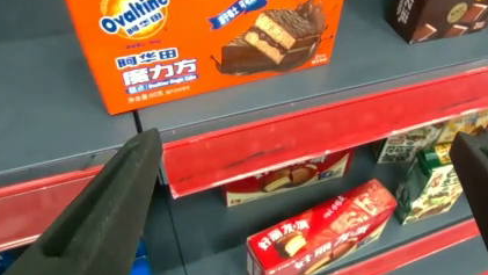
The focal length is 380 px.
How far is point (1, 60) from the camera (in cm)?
28.0
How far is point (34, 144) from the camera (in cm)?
23.4
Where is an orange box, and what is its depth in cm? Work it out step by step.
Position in the image: (203, 19)
Edge pixels: (75, 29), (336, 29)
Span in the image = 336 − 75 = 261 px
Actual span ≈ 16.8 cm
Depth = focal length × actual span ÷ span in the image = 380 × 16.8 ÷ 261 = 24.5 cm
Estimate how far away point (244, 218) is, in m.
0.647
